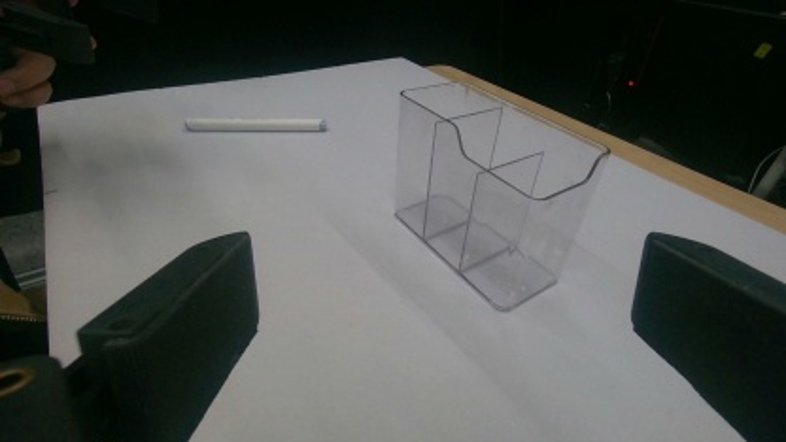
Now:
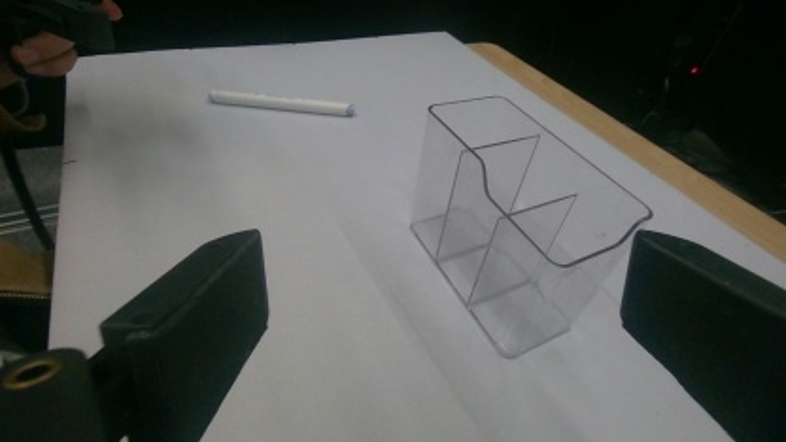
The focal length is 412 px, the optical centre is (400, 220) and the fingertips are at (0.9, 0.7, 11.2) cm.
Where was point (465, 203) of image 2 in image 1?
[443, 191]
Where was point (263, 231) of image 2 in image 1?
[252, 233]
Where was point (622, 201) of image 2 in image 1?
[581, 148]
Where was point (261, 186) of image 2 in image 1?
[245, 196]
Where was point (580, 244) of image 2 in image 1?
[554, 183]
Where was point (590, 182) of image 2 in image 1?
[552, 140]
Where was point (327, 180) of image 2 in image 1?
[309, 185]
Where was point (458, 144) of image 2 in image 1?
[431, 117]
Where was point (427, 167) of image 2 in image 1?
[405, 149]
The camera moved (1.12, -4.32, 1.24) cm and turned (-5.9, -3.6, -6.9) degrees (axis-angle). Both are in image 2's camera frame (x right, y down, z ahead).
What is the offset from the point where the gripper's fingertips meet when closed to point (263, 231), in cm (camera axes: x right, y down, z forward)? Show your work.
Match in image 1: (252, 233)
Lens distortion: small
Corrected for the turn = (252, 233) rotated by (5.9, 3.6, 6.9) degrees = (282, 175)
Parallax in y = 175 - 231 = -56 px
Pixels from centre = 175 - 220 = -45 px
Depth = (focal length * move down - pixels from centre * move ahead) / parallax = (412 * (-4.32) - (-45) * 1.24) / (-56) = (-1779.84 - (-55.8)) / (-56) = -1724.04 / (-56) = 30.8 cm
Right of the camera = (x - centre x) * depth / focal length = (263 - 400) * 30.8 / 412 = -10.2 cm
Down from the camera = (y - centre y) * depth / focal length = (231 - 220) * 30.8 / 412 = 0.8 cm
Offset = (right, down, depth) - fingertips = (-10.2, 0.8, 30.8) - (0.9, 0.7, 11.2) = (-11.1, 0.1, 19.6) cm
Between the fingers? no
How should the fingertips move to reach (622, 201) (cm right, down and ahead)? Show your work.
Match in image 1: (581, 148)
Lens distortion: small
Corrected for the turn = (581, 148) rotated by (5.9, 3.6, 6.9) degrees = (628, 126)
Parallax in y = 126 - 201 = -75 px
Pixels from centre = 126 - 220 = -94 px
Depth = (focal length * move down - pixels from centre * move ahead) / parallax = (412 * (-4.32) - (-94) * 1.24) / (-75) = (-1779.84 - (-116.56)) / (-75) = -1663.28 / (-75) = 22.2 cm
Right of the camera = (x - centre x) * depth / focal length = (622 - 400) * 22.2 / 412 = 12.0 cm
Down from the camera = (y - centre y) * depth / focal length = (201 - 220) * 22.2 / 412 = -1.0 cm
Offset = (right, down, depth) - fingertips = (12.0, -1.0, 22.2) - (0.9, 0.7, 11.2) = (11.1, -1.7, 11.0) cm
Between the fingers? no
